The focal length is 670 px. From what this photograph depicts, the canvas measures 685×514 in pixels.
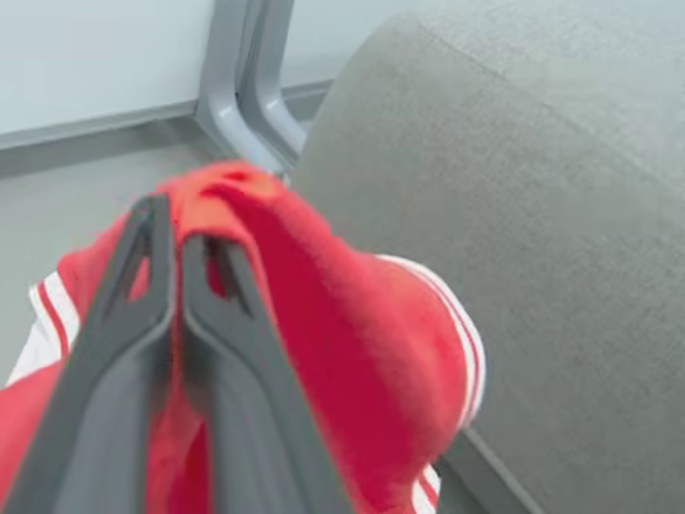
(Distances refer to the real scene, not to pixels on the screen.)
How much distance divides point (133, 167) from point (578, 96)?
50.8 centimetres

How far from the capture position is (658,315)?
40.7 centimetres

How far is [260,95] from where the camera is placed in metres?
0.793

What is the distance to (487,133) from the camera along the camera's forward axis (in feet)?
1.519

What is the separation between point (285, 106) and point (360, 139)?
36.5 centimetres

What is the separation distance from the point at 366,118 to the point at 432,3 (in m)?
0.104

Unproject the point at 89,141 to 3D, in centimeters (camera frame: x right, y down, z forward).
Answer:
(-30.7, -14.1, 78.8)

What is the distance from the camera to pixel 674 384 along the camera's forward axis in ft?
1.326

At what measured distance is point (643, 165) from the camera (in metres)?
0.425

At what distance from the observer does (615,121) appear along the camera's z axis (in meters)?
0.441

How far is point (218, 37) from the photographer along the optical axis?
2.389 feet

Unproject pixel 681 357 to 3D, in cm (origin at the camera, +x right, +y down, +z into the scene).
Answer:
(16.7, 4.9, 40.1)

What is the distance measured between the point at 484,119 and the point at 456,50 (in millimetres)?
62

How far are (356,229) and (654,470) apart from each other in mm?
238

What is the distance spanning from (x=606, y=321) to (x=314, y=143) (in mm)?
260

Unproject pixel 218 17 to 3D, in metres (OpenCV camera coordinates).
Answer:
(-0.130, -0.262, 0.713)

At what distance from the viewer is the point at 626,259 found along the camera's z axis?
0.416m

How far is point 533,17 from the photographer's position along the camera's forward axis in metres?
0.508
